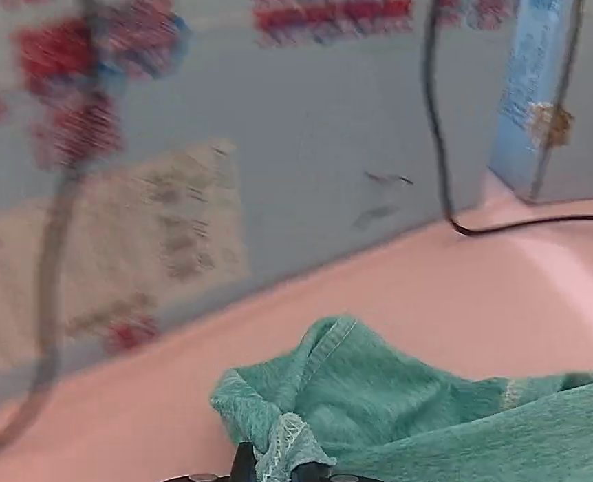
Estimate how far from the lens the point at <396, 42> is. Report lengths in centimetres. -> ~21.4 centimetres.
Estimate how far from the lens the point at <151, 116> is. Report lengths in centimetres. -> ~17.7 centimetres.
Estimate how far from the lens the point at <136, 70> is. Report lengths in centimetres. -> ~16.5 centimetres.
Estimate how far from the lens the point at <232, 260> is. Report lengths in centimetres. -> ~23.6 centimetres.
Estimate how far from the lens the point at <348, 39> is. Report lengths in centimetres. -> ~20.2 centimetres.
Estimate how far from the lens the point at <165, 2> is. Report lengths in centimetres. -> ~15.7 centimetres.
